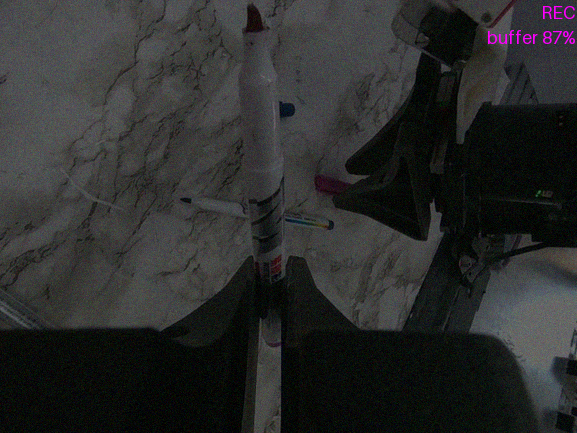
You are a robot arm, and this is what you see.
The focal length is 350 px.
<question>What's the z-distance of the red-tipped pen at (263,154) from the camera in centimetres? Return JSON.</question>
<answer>{"answer_cm": 8.5}</answer>
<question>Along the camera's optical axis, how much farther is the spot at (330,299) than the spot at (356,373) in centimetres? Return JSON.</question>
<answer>{"answer_cm": 28.3}</answer>
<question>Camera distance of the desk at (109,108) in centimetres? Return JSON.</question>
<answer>{"answer_cm": 21.0}</answer>
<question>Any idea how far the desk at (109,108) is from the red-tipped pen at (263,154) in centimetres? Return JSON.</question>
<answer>{"answer_cm": 16.9}</answer>
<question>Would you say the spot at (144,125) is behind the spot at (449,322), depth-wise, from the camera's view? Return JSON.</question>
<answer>{"answer": false}</answer>
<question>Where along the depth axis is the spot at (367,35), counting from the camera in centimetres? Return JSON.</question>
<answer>{"answer_cm": 36.0}</answer>
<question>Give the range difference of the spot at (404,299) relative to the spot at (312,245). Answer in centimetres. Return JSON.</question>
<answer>{"answer_cm": 7.7}</answer>
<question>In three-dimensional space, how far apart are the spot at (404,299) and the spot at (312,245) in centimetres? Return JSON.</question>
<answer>{"answer_cm": 14.4}</answer>
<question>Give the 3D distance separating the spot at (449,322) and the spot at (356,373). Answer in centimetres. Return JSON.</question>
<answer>{"answer_cm": 45.2}</answer>
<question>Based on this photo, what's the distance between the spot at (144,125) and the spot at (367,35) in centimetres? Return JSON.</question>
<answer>{"answer_cm": 25.5}</answer>
